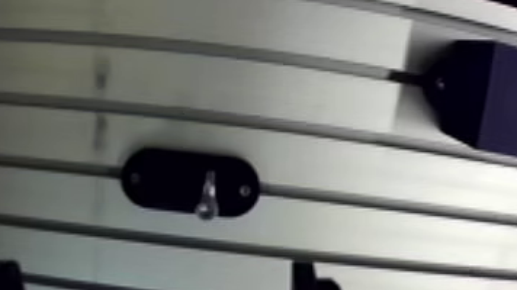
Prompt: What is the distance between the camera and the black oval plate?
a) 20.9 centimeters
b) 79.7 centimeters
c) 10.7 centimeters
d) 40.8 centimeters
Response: d

